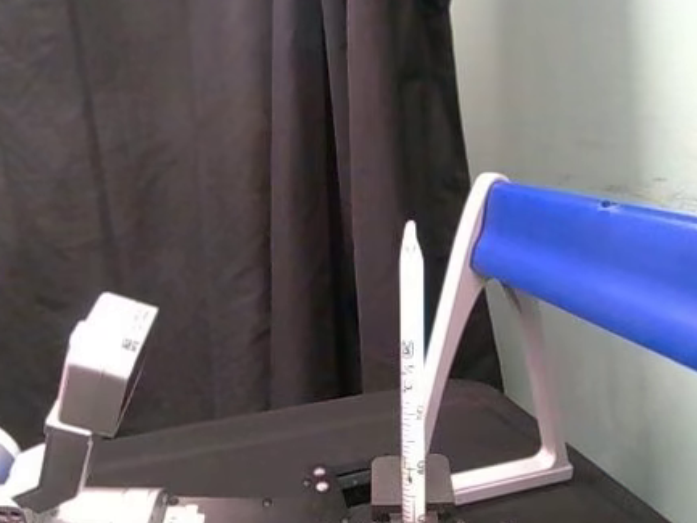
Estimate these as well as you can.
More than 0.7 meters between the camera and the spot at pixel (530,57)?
Yes.
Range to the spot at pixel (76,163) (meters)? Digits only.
1.158
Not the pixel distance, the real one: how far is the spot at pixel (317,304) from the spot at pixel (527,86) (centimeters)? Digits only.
51.5
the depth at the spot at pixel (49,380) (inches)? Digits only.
49.4
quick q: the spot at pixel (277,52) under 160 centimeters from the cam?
Yes.
